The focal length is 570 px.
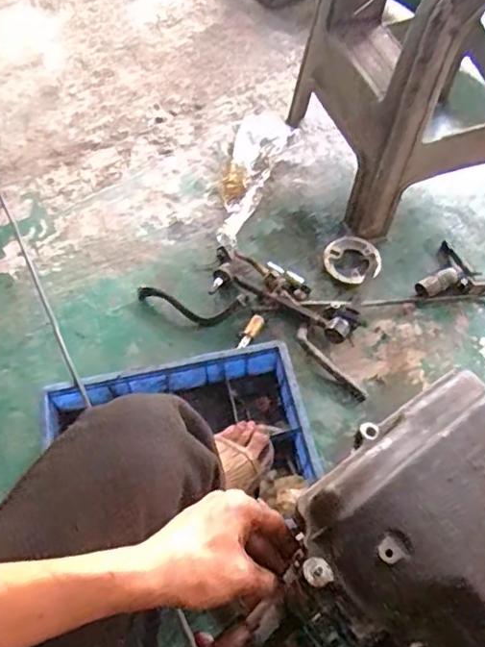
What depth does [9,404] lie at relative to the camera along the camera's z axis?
1.036 meters

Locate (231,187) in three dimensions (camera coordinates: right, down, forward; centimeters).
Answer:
(-2.4, -31.0, 129.9)

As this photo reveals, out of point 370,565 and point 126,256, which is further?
point 126,256

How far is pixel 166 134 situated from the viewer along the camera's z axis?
1370 millimetres

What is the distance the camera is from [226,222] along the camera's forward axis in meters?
1.245

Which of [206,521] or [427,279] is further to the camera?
[427,279]

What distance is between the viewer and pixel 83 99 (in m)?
1.419

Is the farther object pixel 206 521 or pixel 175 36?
pixel 175 36

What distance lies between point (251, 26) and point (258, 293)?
36.70 inches

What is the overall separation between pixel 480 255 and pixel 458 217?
0.376 feet

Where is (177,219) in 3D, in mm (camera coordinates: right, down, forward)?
(-144, -229, 1252)

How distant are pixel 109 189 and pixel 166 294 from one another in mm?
313

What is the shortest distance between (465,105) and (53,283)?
1143mm

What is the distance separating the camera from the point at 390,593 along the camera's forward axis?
39.2 cm

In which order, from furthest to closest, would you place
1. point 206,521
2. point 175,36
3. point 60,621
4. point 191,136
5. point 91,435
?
point 175,36 > point 191,136 > point 91,435 > point 206,521 > point 60,621

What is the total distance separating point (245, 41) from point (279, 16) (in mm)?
144

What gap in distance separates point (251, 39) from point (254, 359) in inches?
40.28

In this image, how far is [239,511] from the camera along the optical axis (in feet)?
1.299

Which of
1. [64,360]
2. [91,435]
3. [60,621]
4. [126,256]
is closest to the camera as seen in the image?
[60,621]

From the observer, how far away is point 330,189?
131.8cm

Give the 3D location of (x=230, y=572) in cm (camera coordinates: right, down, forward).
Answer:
(-0.8, 16.0, 37.1)

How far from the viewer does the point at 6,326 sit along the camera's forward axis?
3.639 feet

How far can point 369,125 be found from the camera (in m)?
1.114
